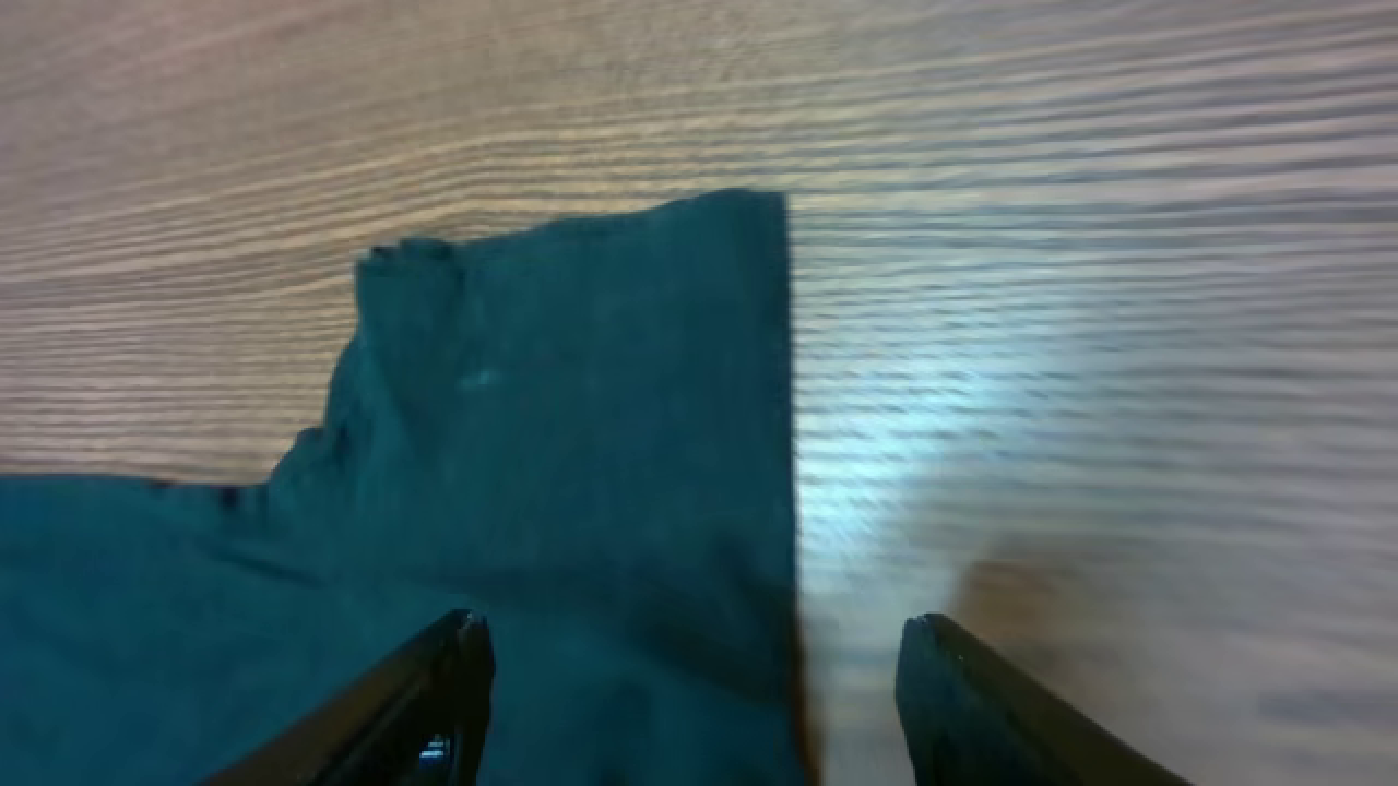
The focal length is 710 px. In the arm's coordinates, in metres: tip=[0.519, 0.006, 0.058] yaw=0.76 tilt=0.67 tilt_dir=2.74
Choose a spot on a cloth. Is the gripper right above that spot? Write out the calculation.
Cloth: at (536, 479)
Spot straight below the gripper: (782, 599)
Error right in the image ≈ -0.063 m
Error up in the image ≈ 0.027 m
Image right, in the arm's axes = (cos(yaw), sin(yaw)) = (cos(0.76), sin(0.76)) = (0.725, 0.689)
Image up, in the arm's axes = (-sin(yaw), cos(yaw)) = (-0.689, 0.725)
Move = error right × image right + error up × image up = -0.063 × (0.725, 0.689) + 0.027 × (-0.689, 0.725) = (-0.064, -0.024) m
Goal = tip + move = (0.519, 0.006) + (-0.064, -0.024) = (0.455, -0.018) m
Length of the move = √((-0.064)² + (-0.024)²) = 0.068 m
Lined up (within 0.02 m)? 0.068 ≥ 0.02, so no
